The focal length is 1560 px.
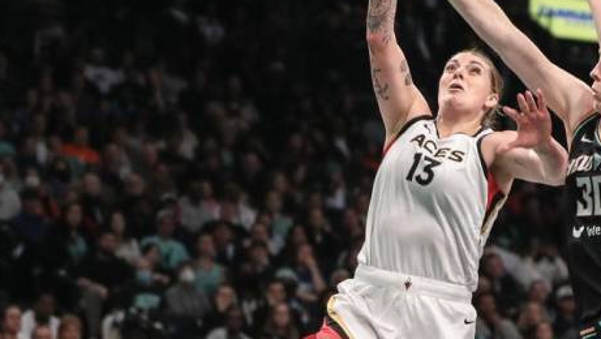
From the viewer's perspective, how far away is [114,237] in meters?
15.6

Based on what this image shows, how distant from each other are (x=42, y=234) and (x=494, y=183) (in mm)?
9069

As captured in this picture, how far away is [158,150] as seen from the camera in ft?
60.9

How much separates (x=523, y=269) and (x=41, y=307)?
22.0ft

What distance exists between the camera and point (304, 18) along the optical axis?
22918 mm

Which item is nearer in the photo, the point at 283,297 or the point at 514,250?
the point at 283,297

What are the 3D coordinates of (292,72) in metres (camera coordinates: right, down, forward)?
(-0.11, -1.40, 22.45)

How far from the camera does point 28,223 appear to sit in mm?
15757

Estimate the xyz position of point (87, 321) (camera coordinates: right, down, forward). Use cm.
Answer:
(-198, 141, 1469)

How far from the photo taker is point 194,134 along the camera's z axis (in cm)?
1992

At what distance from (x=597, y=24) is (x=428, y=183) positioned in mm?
1279

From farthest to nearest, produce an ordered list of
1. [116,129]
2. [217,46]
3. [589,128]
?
[217,46], [116,129], [589,128]

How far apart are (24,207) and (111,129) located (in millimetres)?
2785

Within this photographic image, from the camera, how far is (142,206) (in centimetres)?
1663

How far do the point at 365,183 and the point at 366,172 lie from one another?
0.47 m

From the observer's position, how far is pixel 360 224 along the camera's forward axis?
57.7 ft

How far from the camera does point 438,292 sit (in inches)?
280

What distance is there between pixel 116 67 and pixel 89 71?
1.04m

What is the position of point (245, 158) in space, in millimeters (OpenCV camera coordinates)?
(-656, -133, 18778)

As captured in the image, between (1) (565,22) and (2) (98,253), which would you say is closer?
(2) (98,253)

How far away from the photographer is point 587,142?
657 cm

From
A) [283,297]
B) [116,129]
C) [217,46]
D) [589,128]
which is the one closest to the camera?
[589,128]
